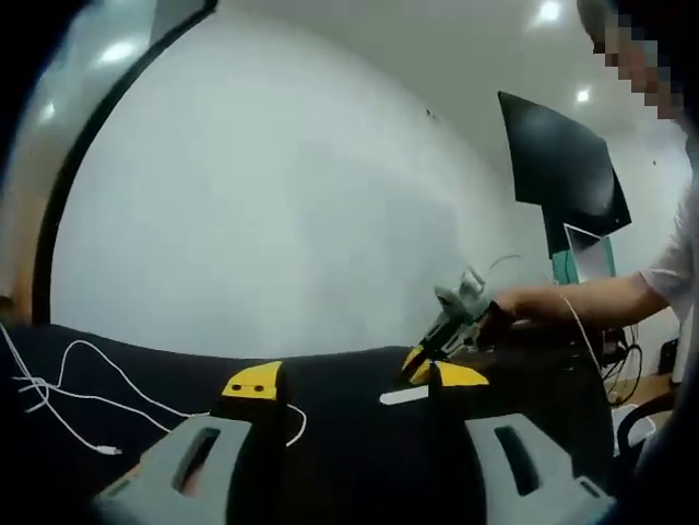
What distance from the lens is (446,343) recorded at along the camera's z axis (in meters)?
0.33

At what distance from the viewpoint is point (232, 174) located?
0.58 metres

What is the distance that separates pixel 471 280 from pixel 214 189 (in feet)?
2.14

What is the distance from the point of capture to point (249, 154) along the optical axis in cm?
61.5

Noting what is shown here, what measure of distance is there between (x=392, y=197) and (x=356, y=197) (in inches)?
8.10

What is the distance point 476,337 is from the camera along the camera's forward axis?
30.9 centimetres

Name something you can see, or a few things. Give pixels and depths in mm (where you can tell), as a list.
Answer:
- strip [404, 396]: 312 mm
- dark screen [567, 175]

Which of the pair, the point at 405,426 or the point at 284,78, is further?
the point at 284,78

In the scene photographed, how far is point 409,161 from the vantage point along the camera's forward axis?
1.11m

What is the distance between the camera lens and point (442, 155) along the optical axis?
4.466 ft

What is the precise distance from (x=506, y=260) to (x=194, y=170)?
2201mm

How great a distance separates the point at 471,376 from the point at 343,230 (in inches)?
29.00

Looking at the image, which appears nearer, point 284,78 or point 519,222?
point 284,78

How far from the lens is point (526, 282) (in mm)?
1828

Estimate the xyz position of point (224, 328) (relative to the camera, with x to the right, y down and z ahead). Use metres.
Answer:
(-0.335, 0.169, 0.513)

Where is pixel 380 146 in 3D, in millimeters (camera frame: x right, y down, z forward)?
(126, -556, 993)

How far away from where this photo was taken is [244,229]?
586mm

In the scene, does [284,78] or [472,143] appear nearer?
[284,78]
